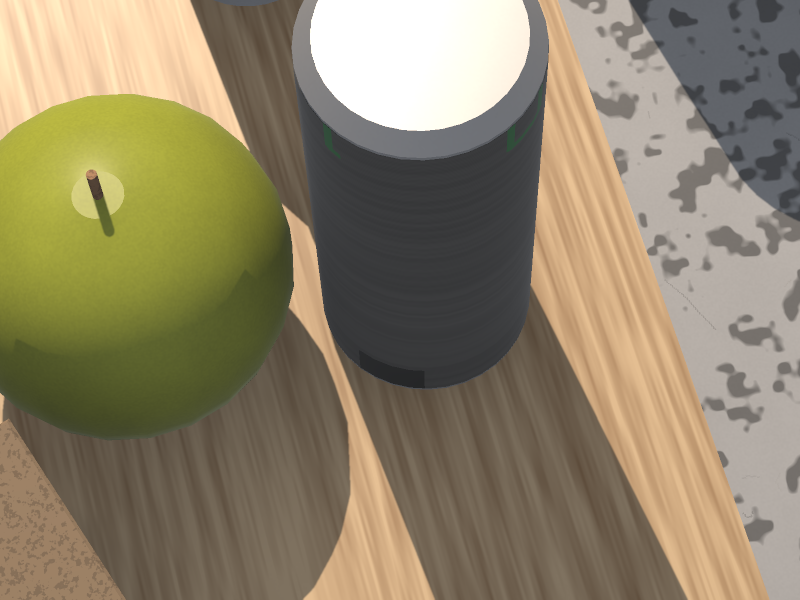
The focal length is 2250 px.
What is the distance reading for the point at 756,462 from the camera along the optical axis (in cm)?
56.3

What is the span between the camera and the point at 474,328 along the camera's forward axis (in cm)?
53.9

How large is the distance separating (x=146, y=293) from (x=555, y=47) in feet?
0.52

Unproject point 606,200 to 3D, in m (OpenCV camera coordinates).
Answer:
(0.054, -0.026, 0.593)

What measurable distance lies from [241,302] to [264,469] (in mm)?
62

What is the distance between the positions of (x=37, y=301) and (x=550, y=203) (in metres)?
0.15

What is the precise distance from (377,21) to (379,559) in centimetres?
15.3

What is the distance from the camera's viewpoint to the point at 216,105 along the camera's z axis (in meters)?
0.61

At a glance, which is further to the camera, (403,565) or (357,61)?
(403,565)

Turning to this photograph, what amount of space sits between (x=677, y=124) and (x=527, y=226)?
0.10 m

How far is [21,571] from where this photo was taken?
1.582 feet

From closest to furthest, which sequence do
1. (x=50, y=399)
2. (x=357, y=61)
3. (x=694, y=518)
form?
(x=357, y=61)
(x=50, y=399)
(x=694, y=518)

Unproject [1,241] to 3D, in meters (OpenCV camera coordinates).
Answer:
(-0.091, -0.013, 0.512)

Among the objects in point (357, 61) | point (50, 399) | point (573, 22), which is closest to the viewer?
point (357, 61)

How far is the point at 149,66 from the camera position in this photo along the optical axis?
61.2 centimetres

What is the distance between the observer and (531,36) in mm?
459

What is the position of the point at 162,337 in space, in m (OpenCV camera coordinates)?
(-0.054, 0.008, 0.510)

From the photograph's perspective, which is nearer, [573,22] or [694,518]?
[694,518]

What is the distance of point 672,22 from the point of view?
61.5 centimetres

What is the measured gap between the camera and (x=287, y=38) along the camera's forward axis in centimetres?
61.5

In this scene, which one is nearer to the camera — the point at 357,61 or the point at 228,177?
the point at 357,61

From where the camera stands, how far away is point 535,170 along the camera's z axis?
19.49 inches

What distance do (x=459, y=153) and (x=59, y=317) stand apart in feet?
0.36
